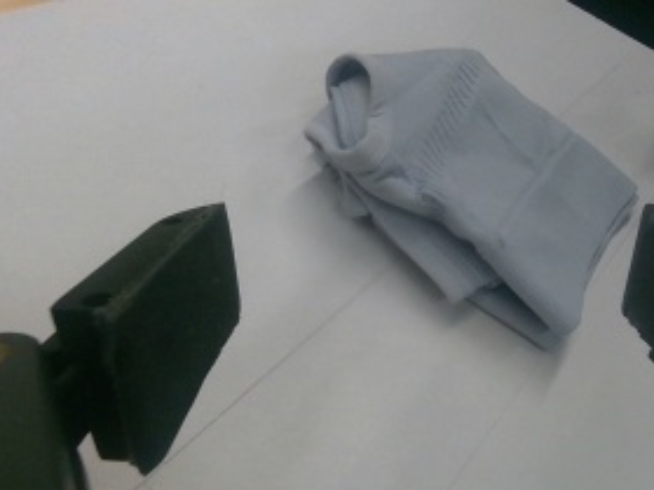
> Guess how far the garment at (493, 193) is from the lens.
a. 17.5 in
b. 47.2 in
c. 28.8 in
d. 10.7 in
d. 10.7 in
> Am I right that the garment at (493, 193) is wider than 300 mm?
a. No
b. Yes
a. No
